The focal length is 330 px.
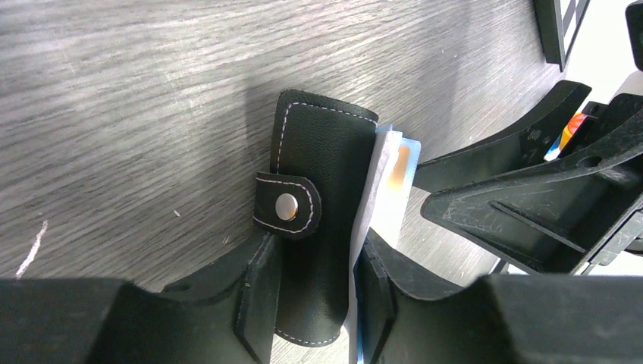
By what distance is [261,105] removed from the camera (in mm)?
129

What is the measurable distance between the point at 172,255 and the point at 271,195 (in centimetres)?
4.2

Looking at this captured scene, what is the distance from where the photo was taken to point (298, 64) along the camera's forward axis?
0.136 m

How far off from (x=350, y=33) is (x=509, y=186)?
0.363 feet

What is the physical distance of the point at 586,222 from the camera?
0.167 m

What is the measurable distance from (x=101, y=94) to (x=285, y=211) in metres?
0.065

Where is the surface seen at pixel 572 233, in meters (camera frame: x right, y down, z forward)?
(0.132, 0.027, 0.171)

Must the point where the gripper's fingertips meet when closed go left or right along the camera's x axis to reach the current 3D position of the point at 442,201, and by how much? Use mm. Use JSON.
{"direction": "right", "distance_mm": 68}

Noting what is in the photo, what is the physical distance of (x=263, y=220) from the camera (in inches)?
4.94

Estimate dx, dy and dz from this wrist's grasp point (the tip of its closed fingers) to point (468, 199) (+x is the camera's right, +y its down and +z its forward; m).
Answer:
(0.081, -0.010, 0.024)

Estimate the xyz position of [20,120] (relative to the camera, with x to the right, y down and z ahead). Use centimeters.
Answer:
(-7.4, -1.5, 8.0)

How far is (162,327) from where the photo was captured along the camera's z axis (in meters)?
0.044

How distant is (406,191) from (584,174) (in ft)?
0.280

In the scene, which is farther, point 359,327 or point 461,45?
point 461,45

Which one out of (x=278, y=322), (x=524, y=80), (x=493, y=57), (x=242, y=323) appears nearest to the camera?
(x=242, y=323)

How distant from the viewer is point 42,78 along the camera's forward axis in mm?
80

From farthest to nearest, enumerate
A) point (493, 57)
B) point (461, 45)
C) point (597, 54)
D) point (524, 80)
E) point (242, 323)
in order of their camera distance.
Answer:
point (597, 54) > point (524, 80) > point (493, 57) > point (461, 45) > point (242, 323)

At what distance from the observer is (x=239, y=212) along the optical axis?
13.5cm

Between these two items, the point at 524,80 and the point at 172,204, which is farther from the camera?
the point at 524,80

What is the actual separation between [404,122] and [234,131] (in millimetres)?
123

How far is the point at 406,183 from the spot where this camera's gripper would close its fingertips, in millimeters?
71

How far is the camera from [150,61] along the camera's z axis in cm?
9.6

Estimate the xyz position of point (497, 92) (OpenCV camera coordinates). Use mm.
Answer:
(172, -89, 318)

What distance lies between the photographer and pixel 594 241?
16.3cm

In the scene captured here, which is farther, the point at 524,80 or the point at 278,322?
the point at 524,80

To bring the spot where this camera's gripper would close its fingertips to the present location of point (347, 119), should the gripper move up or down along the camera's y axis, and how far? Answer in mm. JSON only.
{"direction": "up", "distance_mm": 40}

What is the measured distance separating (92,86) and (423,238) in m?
0.261
